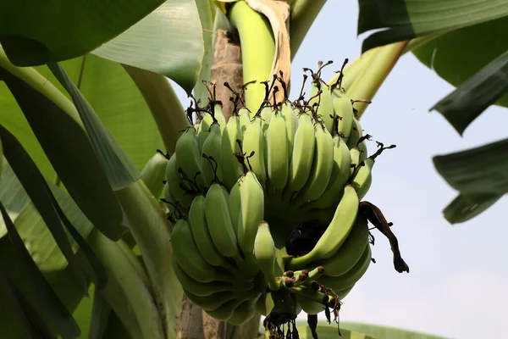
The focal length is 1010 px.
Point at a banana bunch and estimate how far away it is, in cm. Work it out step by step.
Position in the image: (272, 207)
Edges: (229, 321), (320, 64)
Size in pixels = √((320 − 229)² + (321 − 64)²) = 273 px
Actual size ≈ 42.6 cm
Distance = focal length × actual size ÷ size in pixels = 1010 × 42.6 ÷ 273 = 157.6 cm
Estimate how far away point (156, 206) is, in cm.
186.7
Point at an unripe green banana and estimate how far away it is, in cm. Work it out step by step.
Position in the image: (332, 231)
Edges: (299, 269), (357, 196)
Size in pixels = √((357 − 299)² + (269 − 196)²) = 93 px
Actual size ≈ 14.2 cm
Distance = focal length × actual size ÷ size in pixels = 1010 × 14.2 ÷ 93 = 154.2 cm
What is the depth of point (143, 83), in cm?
189.7
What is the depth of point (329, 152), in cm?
158.5
